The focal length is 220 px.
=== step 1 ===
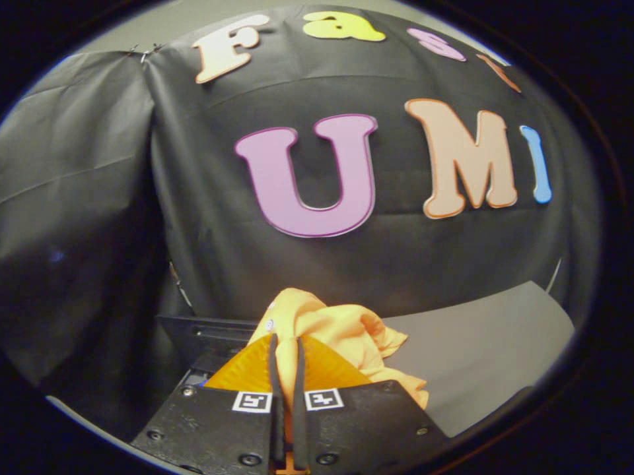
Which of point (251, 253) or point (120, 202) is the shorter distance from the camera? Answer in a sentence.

Of point (251, 253) and point (120, 202), nearest the camera position is point (120, 202).

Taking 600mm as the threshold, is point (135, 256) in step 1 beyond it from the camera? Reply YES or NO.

NO

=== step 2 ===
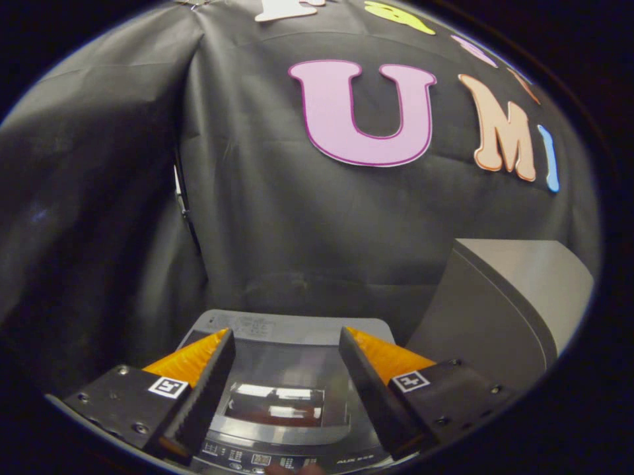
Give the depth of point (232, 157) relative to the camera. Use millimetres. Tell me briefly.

The camera is separated from point (232, 157) by 275mm.

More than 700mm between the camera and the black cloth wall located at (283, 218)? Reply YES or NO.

NO

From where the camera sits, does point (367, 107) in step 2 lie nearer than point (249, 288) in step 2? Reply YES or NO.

YES

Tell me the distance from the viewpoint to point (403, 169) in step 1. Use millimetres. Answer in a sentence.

The camera's distance to point (403, 169) in step 1 comes out to 405mm.

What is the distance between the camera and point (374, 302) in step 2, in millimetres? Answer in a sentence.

Relative to the camera, point (374, 302) in step 2 sits at a depth of 352mm.

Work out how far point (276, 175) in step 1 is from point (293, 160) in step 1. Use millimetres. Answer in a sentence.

The segment joining point (276, 175) in step 1 and point (293, 160) in step 1 has a length of 56mm.

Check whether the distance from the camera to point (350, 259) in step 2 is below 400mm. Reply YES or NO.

YES

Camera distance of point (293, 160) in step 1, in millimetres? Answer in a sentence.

The picture puts point (293, 160) in step 1 at a depth of 433mm.

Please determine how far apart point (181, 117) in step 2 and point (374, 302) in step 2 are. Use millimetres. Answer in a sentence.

Taking depth into account, point (181, 117) in step 2 and point (374, 302) in step 2 are 492mm apart.

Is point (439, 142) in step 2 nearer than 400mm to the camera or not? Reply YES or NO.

YES

